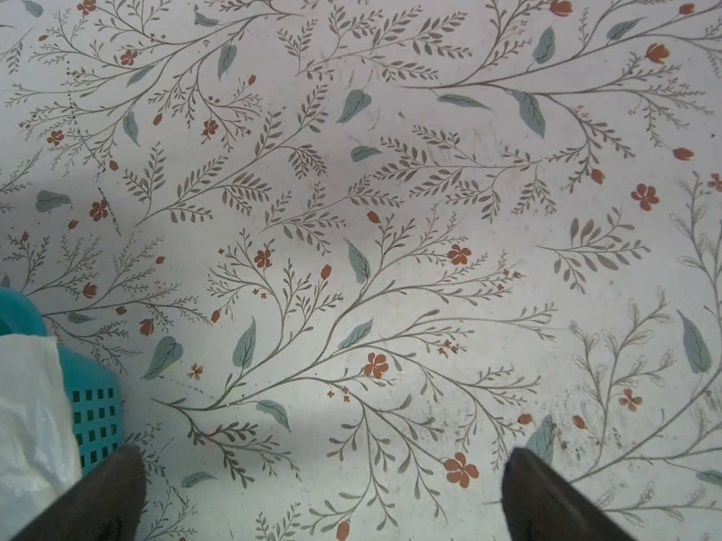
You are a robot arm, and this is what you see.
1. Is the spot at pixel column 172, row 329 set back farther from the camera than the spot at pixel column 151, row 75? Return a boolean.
False
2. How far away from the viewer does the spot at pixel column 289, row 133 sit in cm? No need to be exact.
29
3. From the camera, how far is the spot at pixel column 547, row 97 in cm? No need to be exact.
29
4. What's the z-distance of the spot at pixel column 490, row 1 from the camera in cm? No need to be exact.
31
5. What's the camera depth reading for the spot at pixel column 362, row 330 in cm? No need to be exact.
26
